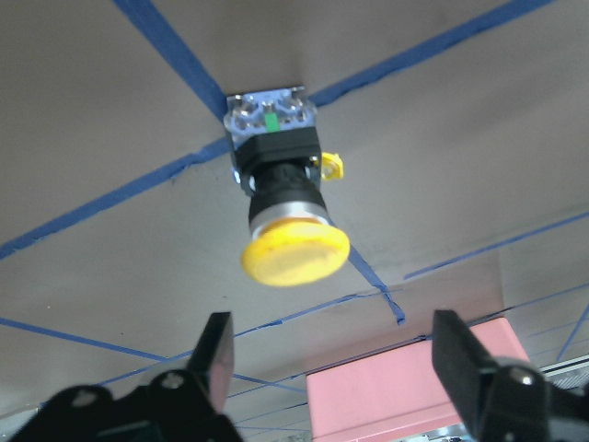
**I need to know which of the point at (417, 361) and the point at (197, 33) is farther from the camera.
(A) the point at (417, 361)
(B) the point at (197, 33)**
A

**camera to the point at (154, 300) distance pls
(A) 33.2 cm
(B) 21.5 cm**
A

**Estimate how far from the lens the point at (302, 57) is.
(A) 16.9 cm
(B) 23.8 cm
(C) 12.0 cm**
A

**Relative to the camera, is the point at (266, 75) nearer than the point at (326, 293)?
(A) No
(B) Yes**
B

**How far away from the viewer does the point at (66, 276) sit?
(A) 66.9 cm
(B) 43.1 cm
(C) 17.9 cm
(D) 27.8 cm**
D

